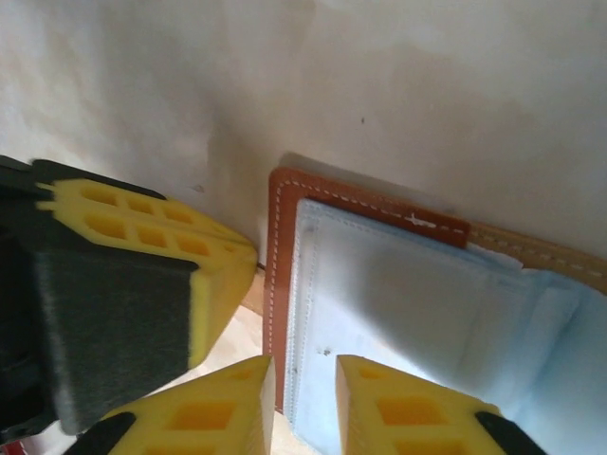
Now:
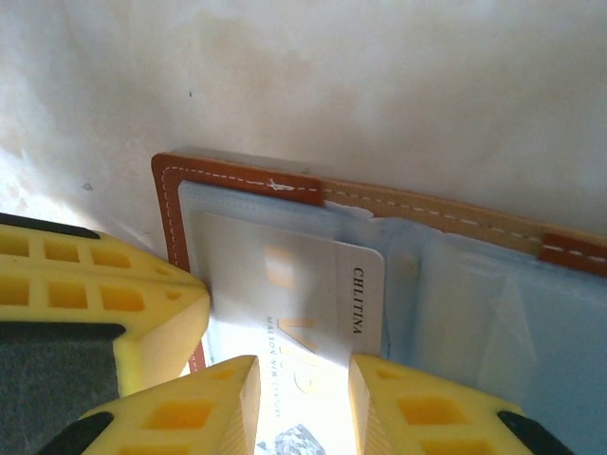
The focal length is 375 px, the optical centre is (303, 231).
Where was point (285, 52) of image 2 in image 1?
[501, 98]
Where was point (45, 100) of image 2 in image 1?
[171, 96]
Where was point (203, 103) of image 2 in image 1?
[376, 131]
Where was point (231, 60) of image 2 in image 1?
[428, 94]
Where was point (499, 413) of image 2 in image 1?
on the gripper
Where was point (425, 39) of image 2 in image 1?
out of view
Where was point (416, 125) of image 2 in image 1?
out of view
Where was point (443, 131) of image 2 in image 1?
out of view
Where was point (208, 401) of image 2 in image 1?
on the gripper
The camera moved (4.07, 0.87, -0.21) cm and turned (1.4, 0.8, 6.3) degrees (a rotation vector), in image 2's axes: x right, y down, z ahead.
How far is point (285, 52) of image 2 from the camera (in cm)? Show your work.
In image 1: (501, 98)
Lens distortion: small
Corrected for the turn = (501, 98) rotated by (-1.4, -0.8, -6.3) degrees = (478, 89)
Shift in x = 478 - 285 = 193 px
Pixels from centre = 478 - 303 = 175 px
Depth = (focal length * move right - pixels from centre * move ahead) / shift = (375 * 4.07 - 175 * (-0.21)) / 193 = (1526.25 - (-36.75)) / 193 = 1563 / 193 = 8.1 cm
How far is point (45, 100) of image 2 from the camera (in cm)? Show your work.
In image 1: (171, 96)
Lens distortion: small
Corrected for the turn = (171, 96) rotated by (-1.4, -0.8, -6.3) degrees = (153, 121)
Shift in x = 153 - 45 = 108 px
Pixels from centre = 153 - 303 = -150 px
Depth = (focal length * move right - pixels from centre * move ahead) / shift = (375 * 4.07 - (-150) * (-0.21)) / 108 = (1526.25 - 31.5) / 108 = 1494.75 / 108 = 13.8 cm
